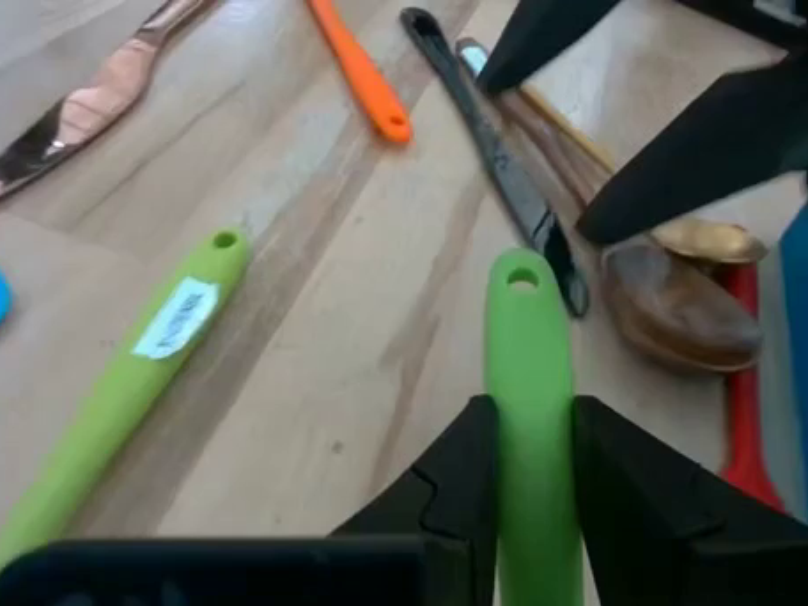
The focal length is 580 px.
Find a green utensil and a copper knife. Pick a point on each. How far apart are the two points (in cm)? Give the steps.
Green utensil: pixel (183, 307), depth ≈ 16.0 cm
Copper knife: pixel (93, 107), depth ≈ 21.3 cm
Difference in the image plane ≈ 9.8 cm
Depth difference = 21.3 − 16.0 = 5.3 cm
Distance = √(difference in the image plane² + depth difference²) = √(9.8² + 5.3²) = 11.1 cm
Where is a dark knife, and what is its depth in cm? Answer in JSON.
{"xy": [534, 218], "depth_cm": 25.1}
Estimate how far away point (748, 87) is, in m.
0.122
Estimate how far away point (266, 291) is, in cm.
18.7
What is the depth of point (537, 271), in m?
0.121
